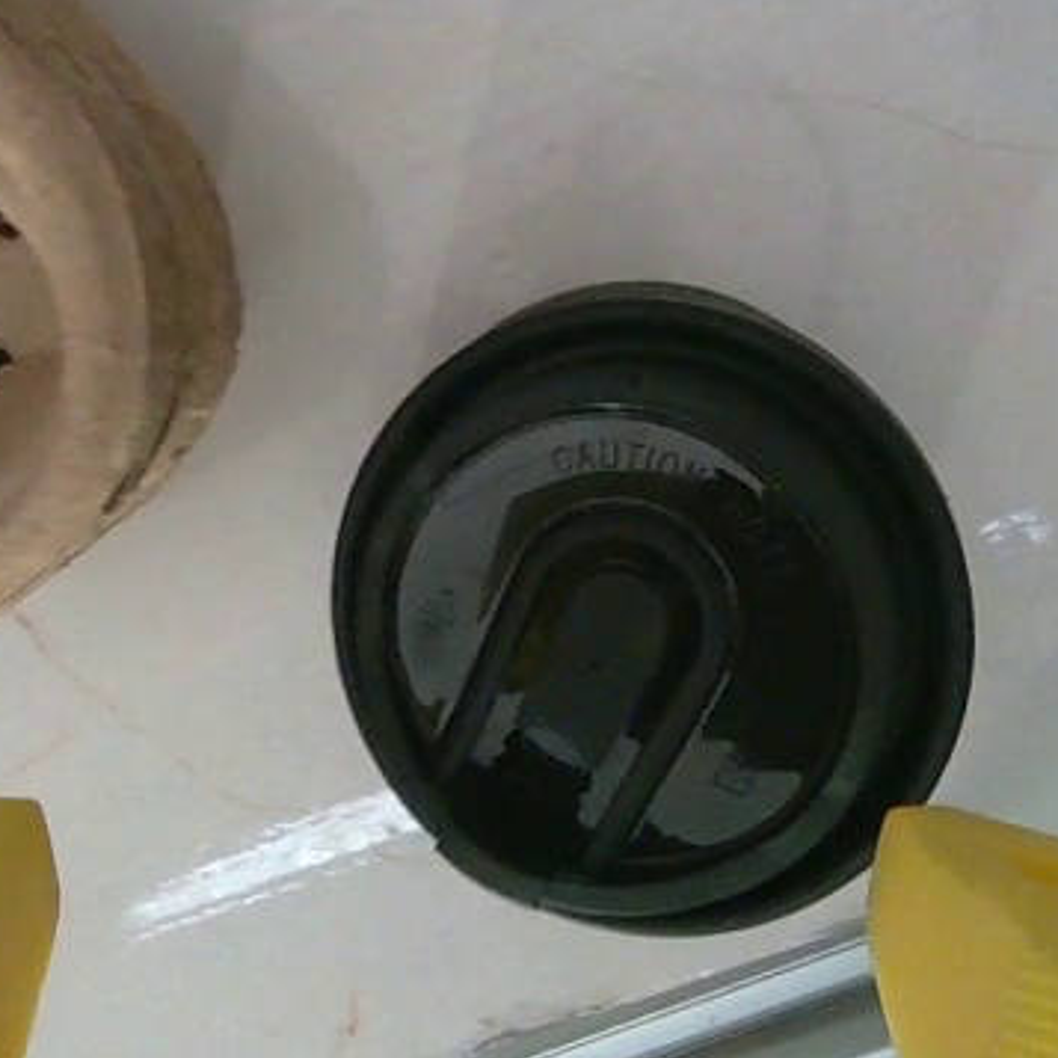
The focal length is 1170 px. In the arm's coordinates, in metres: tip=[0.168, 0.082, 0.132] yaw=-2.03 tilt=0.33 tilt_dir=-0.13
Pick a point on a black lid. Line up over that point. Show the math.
Black lid: pixel (653, 609)
Spot straight below the gripper: (516, 615)
Error right in the picture ≈ 0.018 m
Error up in the picture ≈ 0.002 m
Picture right, in the arm's axes = (cos(yaw), sin(yaw)) = (cos(-2.03), sin(-2.03)) = (-0.443, -0.896)
Picture up, in the arm's axes = (-sin(yaw), cos(yaw)) = (0.896, -0.443)
Move = error right × picture right + error up × picture up = 0.018 × (-0.443, -0.896) + 0.002 × (0.896, -0.443) = (-0.006, -0.017) m
Goal = tip + move = (0.168, 0.082) + (-0.006, -0.017) = (0.162, 0.065) m
Length of the move = √((-0.006)² + (-0.017)²) = 0.018 m
Already lined up (within 0.02 m)? 0.018 < 0.02, so yes
